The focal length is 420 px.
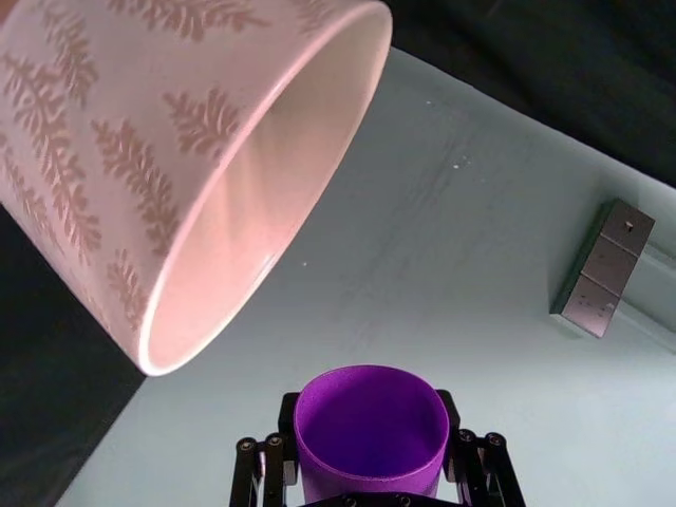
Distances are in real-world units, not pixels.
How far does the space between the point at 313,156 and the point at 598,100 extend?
761 mm

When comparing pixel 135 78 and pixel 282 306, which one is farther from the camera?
pixel 282 306

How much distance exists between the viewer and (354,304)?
74.0cm

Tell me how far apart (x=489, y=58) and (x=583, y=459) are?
735mm

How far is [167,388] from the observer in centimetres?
69.2

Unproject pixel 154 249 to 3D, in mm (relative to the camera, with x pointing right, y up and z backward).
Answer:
(-37, 1, -83)

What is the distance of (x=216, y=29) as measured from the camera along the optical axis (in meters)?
0.086

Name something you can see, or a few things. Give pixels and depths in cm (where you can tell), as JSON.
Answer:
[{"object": "bowl", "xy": [181, 190], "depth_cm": 8.0}, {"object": "cup", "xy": [369, 428]}]

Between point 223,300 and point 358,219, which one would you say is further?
point 358,219

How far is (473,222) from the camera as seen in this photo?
31.01 inches

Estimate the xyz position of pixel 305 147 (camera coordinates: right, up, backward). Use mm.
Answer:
(-15, 50, -193)

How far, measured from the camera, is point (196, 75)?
8.3 cm

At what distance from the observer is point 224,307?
171mm

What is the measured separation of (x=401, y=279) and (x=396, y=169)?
0.211 metres

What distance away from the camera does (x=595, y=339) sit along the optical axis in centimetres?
77.0

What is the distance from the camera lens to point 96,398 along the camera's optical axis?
1.038ft

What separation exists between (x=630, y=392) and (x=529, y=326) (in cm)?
22.3

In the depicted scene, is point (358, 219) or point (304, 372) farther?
point (358, 219)
